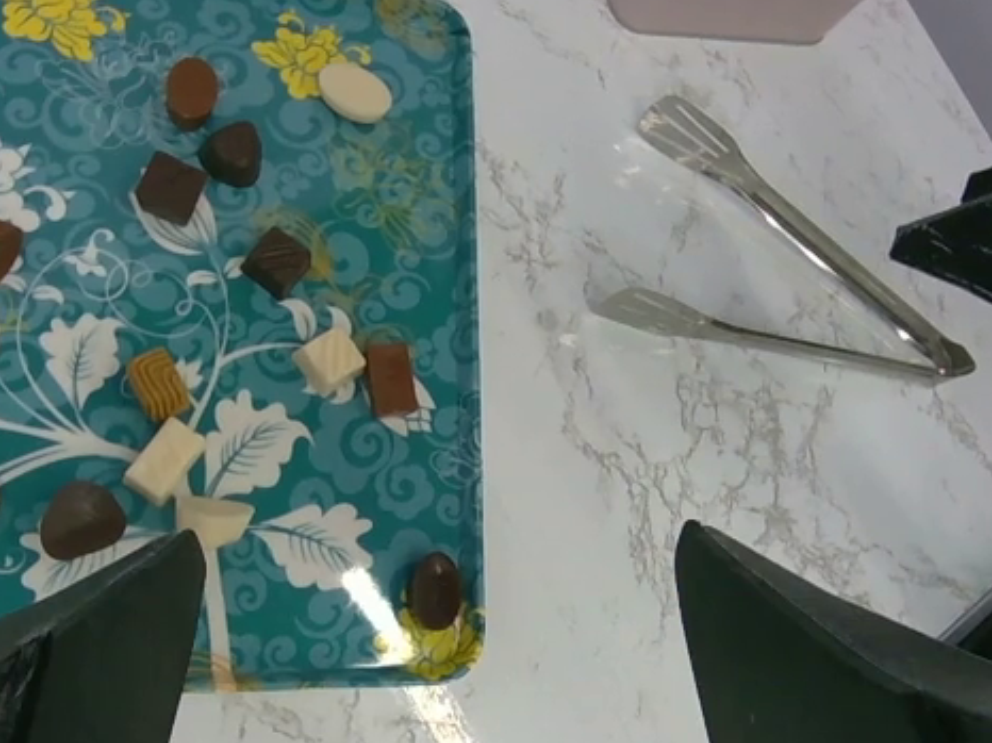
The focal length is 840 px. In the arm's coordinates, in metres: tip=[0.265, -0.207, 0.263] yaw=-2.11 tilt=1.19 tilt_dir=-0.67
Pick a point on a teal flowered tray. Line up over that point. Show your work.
Teal flowered tray: pixel (56, 37)
Where the gripper would land: (272, 638)
Offset right in the image ≈ -0.122 m
Offset up in the image ≈ 0.285 m
Image right, in the arm's axes = (cos(yaw), sin(yaw)) = (cos(-2.11), sin(-2.11)) = (-0.513, -0.858)
Image up, in the arm's axes = (-sin(yaw), cos(yaw)) = (0.858, -0.513)
Move = offset right · image right + offset up · image up = -0.122 · (-0.513, -0.858) + 0.285 · (0.858, -0.513) = (0.307, -0.042) m
Target = tip + move = (0.265, -0.207) + (0.307, -0.042) = (0.572, -0.249) m
Distance to move = √(0.307² + (-0.042)²) = 0.310 m
Lined up before moving (within 0.02 m)? 0.310 ≥ 0.02, so no
